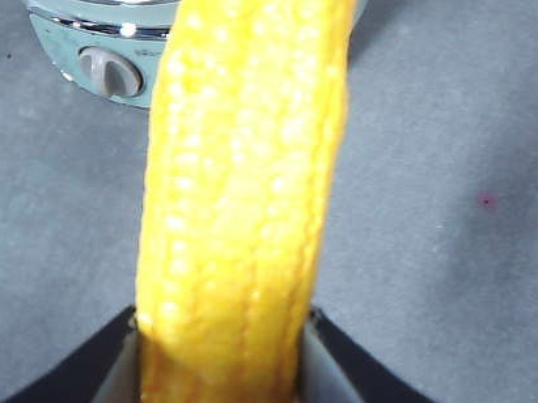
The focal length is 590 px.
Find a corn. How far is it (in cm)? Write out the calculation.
Pixel: (242, 168)
Edge pixels: (144, 194), (326, 210)
Size in the image = √((326 - 144)² + (210 - 194)²) = 183 px
Physical size ≈ 3.5 cm
Depth = focal length · physical size / size in the image = 590 · 3.5 / 183 = 11.3 cm
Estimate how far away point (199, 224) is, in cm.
10.9
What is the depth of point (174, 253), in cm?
11.1
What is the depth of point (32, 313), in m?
0.39
